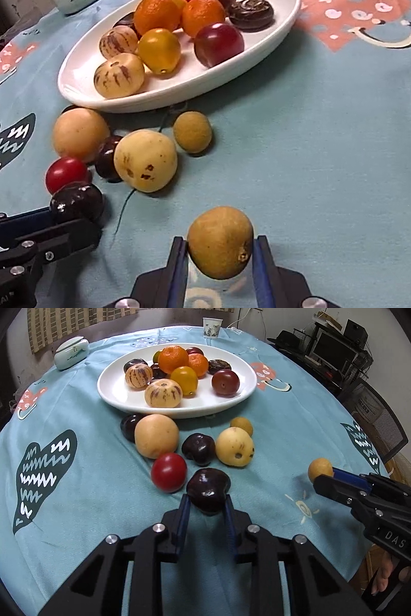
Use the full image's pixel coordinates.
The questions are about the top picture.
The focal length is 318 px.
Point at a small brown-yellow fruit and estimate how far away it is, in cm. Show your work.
Pixel: (220, 241)
Endpoints: (206, 211), (238, 274)
Apparent size = √((238 - 206)² + (274 - 211)²) = 71 px
Physical size ≈ 2.7 cm
Distance from the camera = focal length · physical size / apparent size = 318 · 2.7 / 71 = 12.1 cm
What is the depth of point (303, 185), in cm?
17.2
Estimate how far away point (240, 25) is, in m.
0.28
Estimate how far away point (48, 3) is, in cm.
130.7
